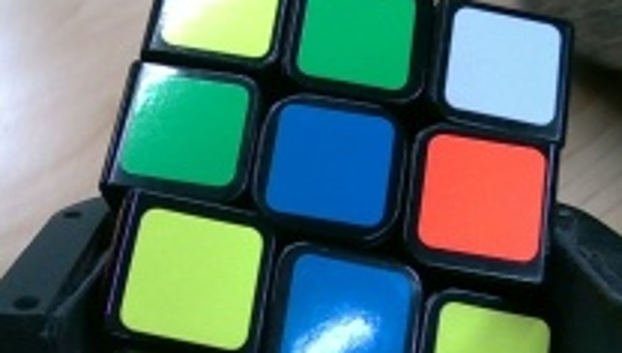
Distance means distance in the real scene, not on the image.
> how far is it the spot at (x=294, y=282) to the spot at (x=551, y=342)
about 0.033 meters
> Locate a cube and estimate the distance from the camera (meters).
(x=339, y=186), 0.080 meters
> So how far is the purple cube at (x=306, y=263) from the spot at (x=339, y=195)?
I can't spot any purple cube.
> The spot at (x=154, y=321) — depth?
about 0.076 meters
